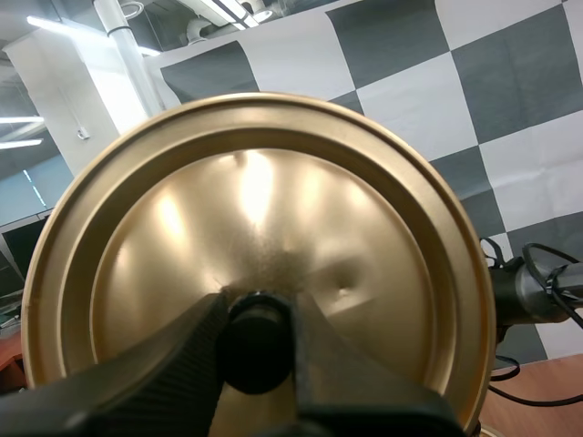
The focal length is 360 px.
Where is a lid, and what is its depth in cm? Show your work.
Location: (243, 193)
Edges: (44, 228), (487, 273)
Span in the image = √((487 - 44)² + (273 - 228)²) = 445 px
Physical span ≈ 17.9 cm
Distance from the camera = focal length × physical span / span in the image = 360 × 17.9 / 445 = 14.5 cm
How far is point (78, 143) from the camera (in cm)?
391.4
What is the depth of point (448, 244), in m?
0.14
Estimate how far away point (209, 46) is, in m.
0.61
